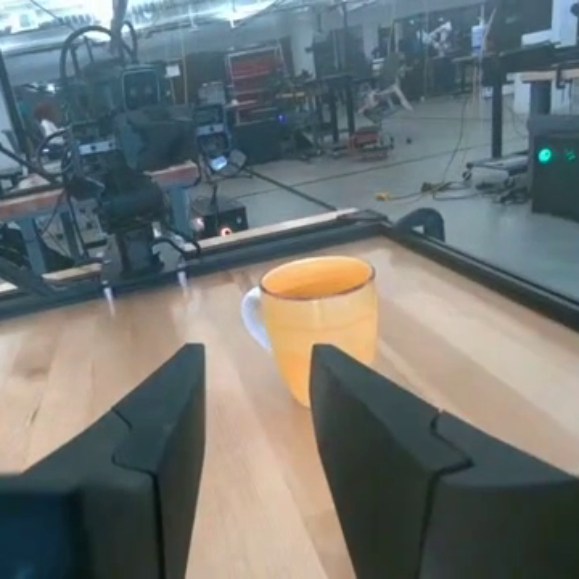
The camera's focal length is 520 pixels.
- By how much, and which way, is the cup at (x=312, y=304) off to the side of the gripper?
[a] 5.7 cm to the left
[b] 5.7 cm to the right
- b
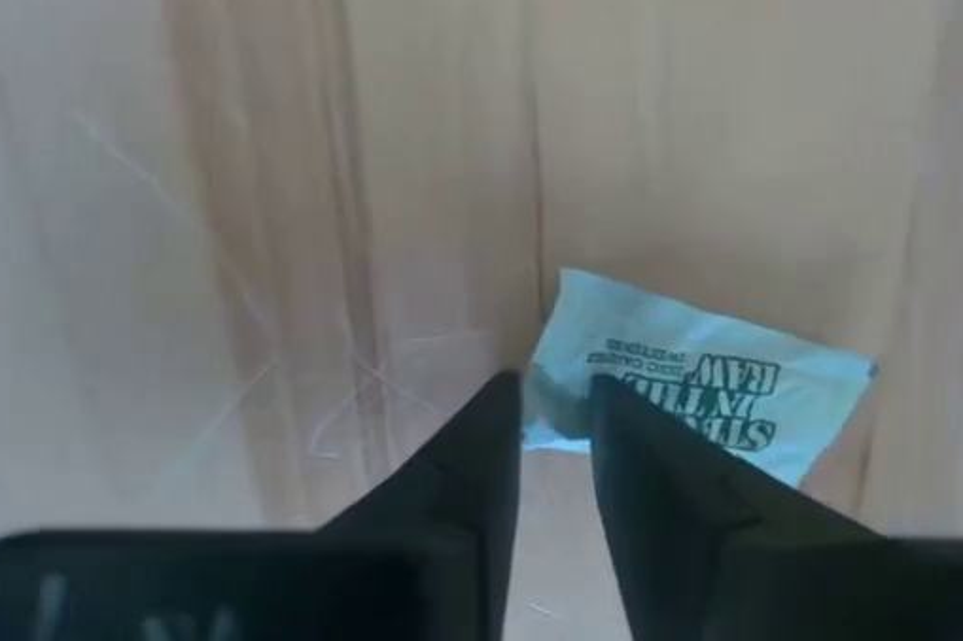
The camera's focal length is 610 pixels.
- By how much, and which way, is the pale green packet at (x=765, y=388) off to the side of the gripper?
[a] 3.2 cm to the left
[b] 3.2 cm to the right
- b
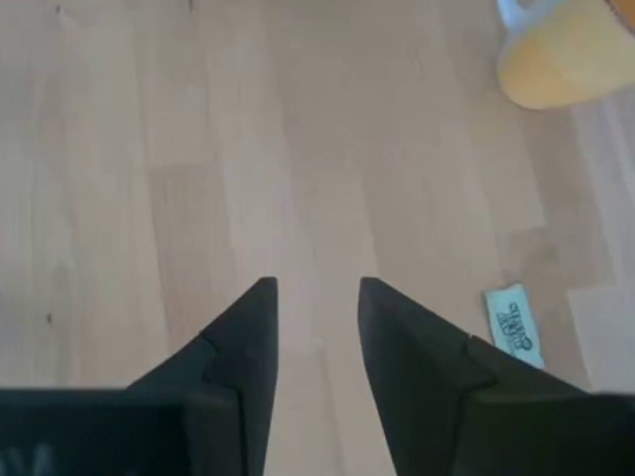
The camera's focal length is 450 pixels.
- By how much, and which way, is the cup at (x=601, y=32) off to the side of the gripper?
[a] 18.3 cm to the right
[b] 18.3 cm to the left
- a
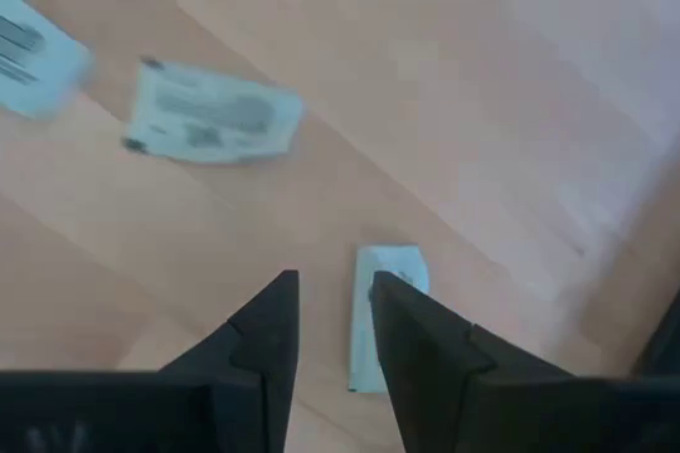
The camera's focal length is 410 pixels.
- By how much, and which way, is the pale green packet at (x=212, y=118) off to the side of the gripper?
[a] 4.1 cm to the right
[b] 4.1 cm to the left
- b
